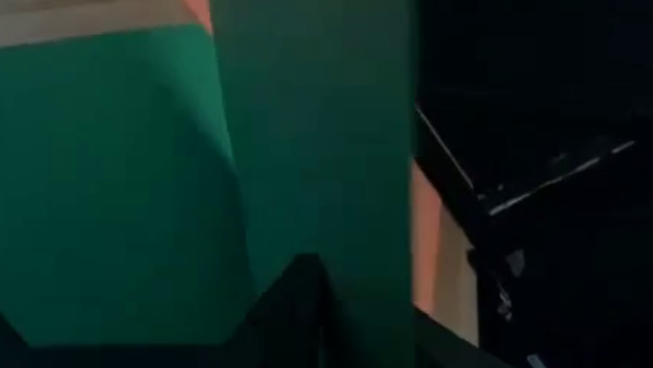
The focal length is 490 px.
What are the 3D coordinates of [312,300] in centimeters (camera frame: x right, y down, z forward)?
(-0.2, 1.9, 8.0)

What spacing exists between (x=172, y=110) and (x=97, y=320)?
13.0 cm

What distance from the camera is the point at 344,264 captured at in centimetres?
8.5

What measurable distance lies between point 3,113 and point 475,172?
0.524 m

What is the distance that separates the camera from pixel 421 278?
1.455 feet

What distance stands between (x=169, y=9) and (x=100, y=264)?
195mm

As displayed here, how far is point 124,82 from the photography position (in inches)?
9.44

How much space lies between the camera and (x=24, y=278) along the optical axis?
0.151m

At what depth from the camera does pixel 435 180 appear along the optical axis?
60.8 cm

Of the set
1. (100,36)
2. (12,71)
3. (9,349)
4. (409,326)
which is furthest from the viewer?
(100,36)

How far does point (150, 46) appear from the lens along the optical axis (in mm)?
272

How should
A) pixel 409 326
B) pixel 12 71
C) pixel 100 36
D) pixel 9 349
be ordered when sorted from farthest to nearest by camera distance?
1. pixel 100 36
2. pixel 12 71
3. pixel 9 349
4. pixel 409 326

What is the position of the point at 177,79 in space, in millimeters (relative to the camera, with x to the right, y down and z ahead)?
(-87, -61, 277)

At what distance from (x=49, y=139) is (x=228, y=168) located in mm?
106

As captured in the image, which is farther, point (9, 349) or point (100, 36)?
point (100, 36)

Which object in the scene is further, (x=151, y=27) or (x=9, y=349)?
(x=151, y=27)

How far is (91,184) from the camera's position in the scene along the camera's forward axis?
0.629 ft

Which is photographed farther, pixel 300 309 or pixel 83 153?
pixel 83 153

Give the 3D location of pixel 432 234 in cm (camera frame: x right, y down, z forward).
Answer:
(10.8, 5.3, 52.5)

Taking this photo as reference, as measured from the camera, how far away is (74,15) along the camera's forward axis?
0.233 metres

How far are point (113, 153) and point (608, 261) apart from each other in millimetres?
515

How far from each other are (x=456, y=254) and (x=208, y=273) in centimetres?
38.5

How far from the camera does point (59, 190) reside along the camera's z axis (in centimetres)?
17.8
